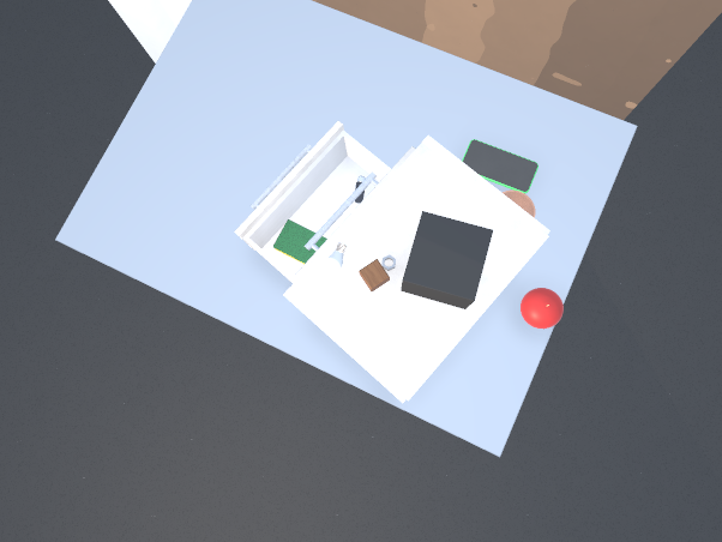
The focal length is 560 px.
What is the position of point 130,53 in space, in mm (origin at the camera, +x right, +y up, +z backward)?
(-910, 859, -2198)

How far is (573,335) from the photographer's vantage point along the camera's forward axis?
1913 millimetres

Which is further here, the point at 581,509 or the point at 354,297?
the point at 581,509

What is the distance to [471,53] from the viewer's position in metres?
1.380

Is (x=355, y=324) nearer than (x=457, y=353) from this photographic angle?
Yes

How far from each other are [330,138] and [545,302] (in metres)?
0.490

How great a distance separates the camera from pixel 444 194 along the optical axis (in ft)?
2.729

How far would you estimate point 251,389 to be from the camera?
76.12 inches

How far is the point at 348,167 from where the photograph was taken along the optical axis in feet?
3.744

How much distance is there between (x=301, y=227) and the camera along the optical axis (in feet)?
3.602

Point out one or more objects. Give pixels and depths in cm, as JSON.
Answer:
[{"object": "phone", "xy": [500, 166], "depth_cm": 113.6}, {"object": "sponge", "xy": [295, 241], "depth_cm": 109.3}, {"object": "block", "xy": [374, 275], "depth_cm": 78.3}, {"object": "box", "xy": [446, 260], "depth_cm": 72.1}]

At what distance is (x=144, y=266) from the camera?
114.3cm

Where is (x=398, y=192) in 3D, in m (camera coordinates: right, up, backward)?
(0.056, 0.117, -0.836)

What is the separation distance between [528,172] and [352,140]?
1.193 feet

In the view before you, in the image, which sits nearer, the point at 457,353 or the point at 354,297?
the point at 354,297

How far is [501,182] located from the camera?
112.9 centimetres

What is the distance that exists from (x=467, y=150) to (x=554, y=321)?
38.2 cm

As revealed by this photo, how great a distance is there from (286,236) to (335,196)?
0.431 ft
